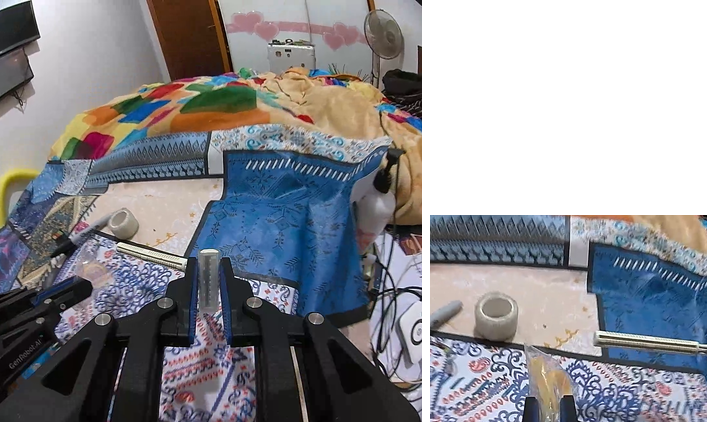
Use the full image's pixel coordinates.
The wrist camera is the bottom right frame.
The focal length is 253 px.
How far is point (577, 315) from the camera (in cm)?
25.2
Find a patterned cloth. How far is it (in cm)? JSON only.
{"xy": [468, 405], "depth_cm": 17.2}
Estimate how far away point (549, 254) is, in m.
0.32
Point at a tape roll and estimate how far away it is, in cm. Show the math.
Pixel: (496, 315)
Edge pixels: (494, 341), (497, 292)
Apparent size = sqrt((497 - 494)^2 + (341 - 292)^2) = 49 px
Real size ≈ 4.2 cm
Distance = focal length * real size / apparent size = 253 * 4.2 / 49 = 21.7 cm
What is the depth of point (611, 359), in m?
0.22
